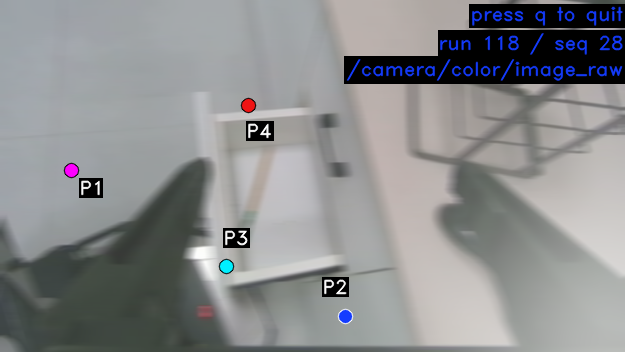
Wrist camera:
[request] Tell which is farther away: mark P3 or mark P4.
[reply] mark P4
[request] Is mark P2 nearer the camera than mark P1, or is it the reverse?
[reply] mark P2
